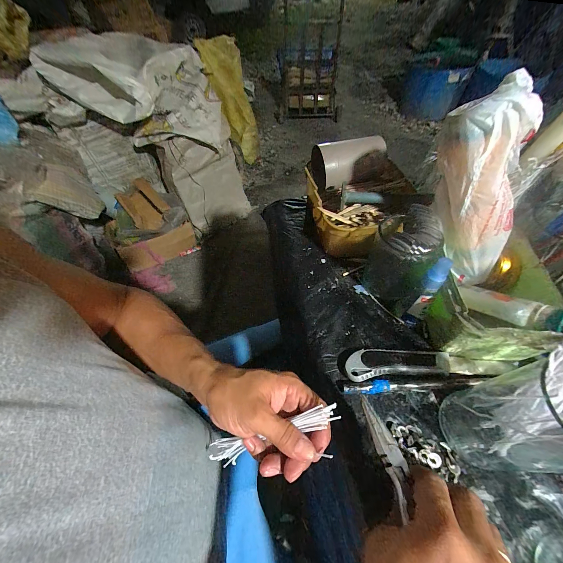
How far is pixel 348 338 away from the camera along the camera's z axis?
1.060 feet

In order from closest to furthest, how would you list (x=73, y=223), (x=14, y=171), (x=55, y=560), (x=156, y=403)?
1. (x=55, y=560)
2. (x=156, y=403)
3. (x=14, y=171)
4. (x=73, y=223)

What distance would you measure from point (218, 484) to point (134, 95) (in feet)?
5.242

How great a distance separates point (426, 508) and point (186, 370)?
238 mm

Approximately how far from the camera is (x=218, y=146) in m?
1.410

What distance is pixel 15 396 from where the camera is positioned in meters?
0.155

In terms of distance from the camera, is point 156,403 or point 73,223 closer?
point 156,403

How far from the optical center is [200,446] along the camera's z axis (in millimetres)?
311

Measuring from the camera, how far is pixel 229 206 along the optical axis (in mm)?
1656

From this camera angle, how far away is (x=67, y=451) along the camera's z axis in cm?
16.9

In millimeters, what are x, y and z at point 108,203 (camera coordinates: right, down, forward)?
(-996, -448, 1452)

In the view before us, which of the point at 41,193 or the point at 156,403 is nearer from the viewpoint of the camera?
the point at 156,403

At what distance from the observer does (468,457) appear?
24.4cm

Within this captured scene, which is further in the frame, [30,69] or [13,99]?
[13,99]

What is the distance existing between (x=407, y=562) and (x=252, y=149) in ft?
8.834

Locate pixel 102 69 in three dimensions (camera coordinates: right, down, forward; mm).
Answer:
(-840, -994, 1183)

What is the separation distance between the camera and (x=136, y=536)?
204 mm

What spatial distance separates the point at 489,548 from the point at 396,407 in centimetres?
12.4

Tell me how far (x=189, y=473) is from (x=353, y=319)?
0.857ft

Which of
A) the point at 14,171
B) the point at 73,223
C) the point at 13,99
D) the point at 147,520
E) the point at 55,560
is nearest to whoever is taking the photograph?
the point at 55,560

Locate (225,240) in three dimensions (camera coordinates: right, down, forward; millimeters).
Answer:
(-343, -253, 1550)

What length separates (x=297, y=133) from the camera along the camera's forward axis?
2.568 m

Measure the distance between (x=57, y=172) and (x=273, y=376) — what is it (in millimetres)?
1566
